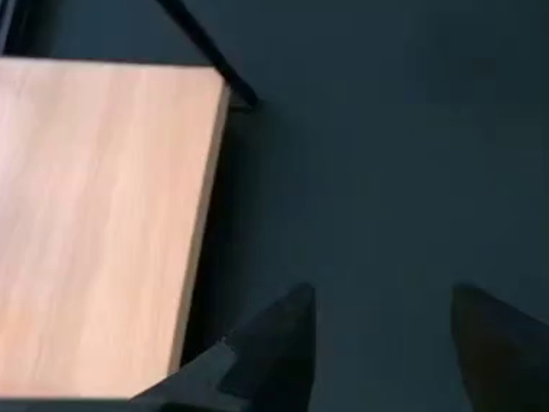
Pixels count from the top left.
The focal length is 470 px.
**Question:** What's the spatial distance between the surface at (456, 193) and the shelf at (62, 212)?
**Answer:** 0.237 metres

**Question:** I want the one farther from the camera, the surface at (470, 319) or the surface at (456, 193).
**Answer:** the surface at (456, 193)

**Question:** Report the depth value at the shelf at (62, 212).
**Answer:** 0.300 metres

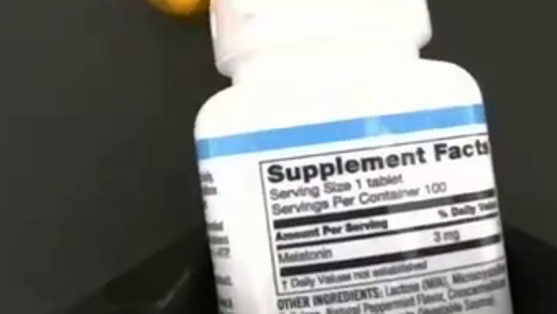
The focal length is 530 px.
**Question:** What's the spatial distance between the white bottle at (344, 214) and the surface at (105, 239)?
**Answer:** 0.074 metres

**Question:** I want the one farther from the camera, the surface at (214, 129) or the surface at (165, 115).
**Answer:** the surface at (165, 115)

**Question:** Report the depth value at the surface at (230, 96).
**Answer:** 0.086 metres

